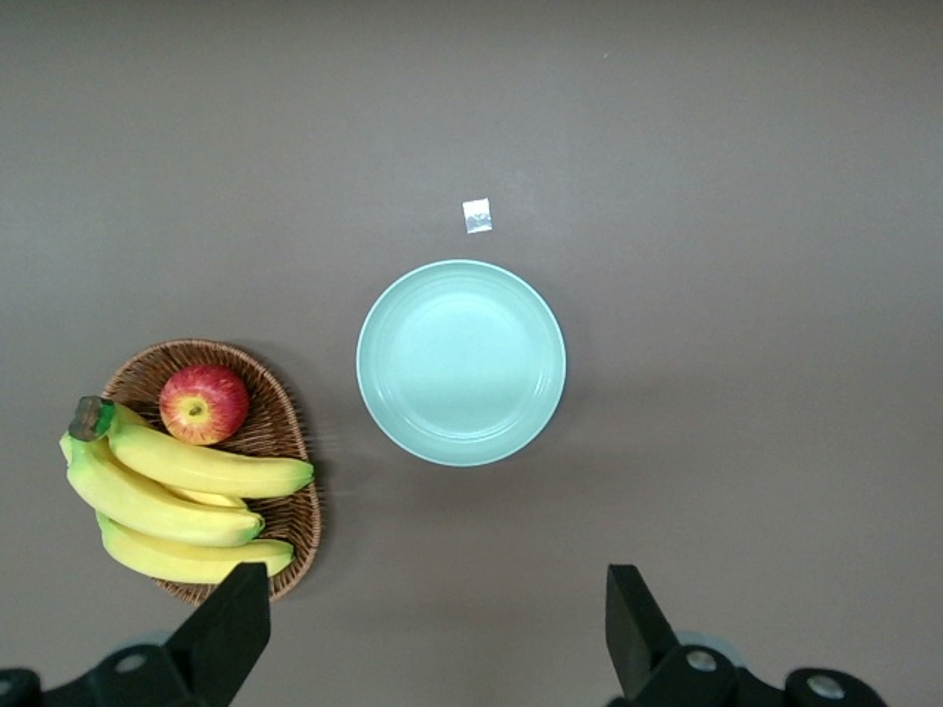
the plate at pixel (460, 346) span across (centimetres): 20
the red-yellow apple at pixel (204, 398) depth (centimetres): 51
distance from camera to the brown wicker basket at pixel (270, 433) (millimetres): 576
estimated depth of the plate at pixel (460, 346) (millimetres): 558
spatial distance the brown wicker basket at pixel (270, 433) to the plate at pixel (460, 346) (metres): 0.21
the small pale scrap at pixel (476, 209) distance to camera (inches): 21
